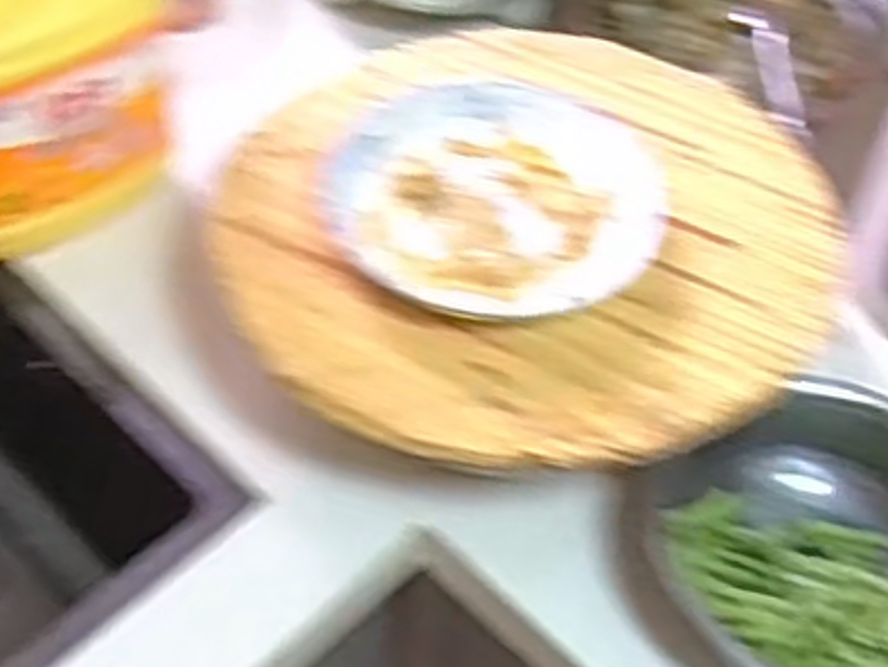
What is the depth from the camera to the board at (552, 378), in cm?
76.8
